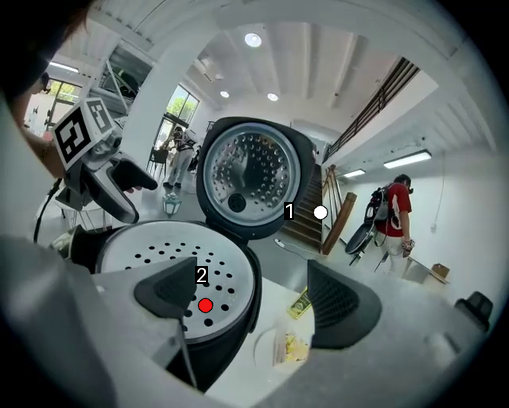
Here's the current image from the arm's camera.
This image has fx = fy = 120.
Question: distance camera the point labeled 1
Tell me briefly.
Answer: Somewhere near 294.8 cm.

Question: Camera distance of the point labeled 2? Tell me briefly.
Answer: Somewhere near 13.6 cm.

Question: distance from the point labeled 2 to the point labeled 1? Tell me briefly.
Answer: Best guess: 341.5 cm.

